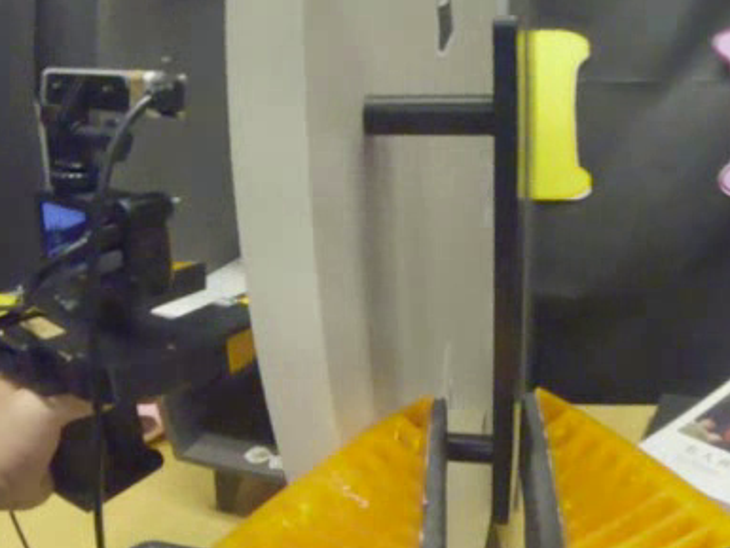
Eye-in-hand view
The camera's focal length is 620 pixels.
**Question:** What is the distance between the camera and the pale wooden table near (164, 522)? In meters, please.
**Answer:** around 0.71 m

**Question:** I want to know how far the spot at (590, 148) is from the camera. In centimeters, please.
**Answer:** around 84 cm

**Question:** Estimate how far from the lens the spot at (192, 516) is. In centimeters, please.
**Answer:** around 72 cm

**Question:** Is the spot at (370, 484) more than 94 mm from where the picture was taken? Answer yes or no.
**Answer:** yes

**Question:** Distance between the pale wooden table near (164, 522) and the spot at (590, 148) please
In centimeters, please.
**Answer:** around 85 cm

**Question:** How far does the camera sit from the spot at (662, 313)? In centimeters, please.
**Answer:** around 86 cm

